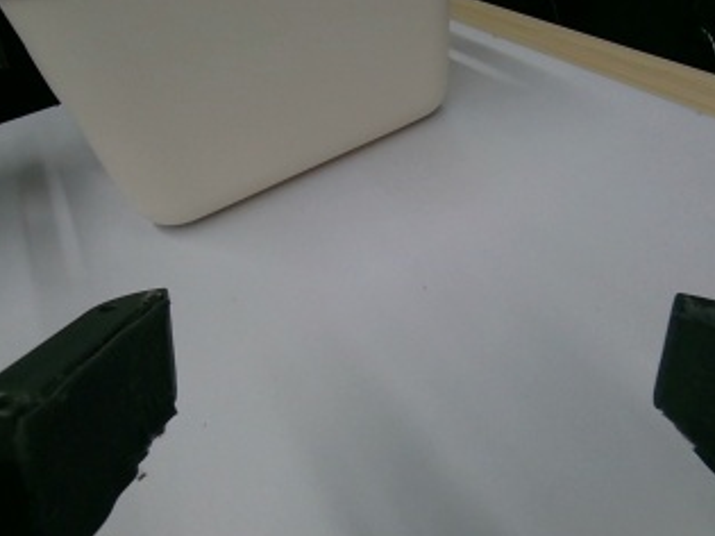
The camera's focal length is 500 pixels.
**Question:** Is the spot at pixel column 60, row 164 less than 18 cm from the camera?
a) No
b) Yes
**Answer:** a) No

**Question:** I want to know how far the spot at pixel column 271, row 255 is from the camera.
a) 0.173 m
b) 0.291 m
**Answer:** b) 0.291 m

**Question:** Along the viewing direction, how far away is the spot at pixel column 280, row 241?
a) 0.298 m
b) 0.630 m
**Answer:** a) 0.298 m

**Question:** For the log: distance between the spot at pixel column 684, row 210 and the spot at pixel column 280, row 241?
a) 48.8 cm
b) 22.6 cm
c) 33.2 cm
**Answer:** b) 22.6 cm

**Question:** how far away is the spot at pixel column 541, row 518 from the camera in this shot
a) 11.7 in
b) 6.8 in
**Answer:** b) 6.8 in

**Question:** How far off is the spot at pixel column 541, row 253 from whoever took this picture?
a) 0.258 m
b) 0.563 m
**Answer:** a) 0.258 m

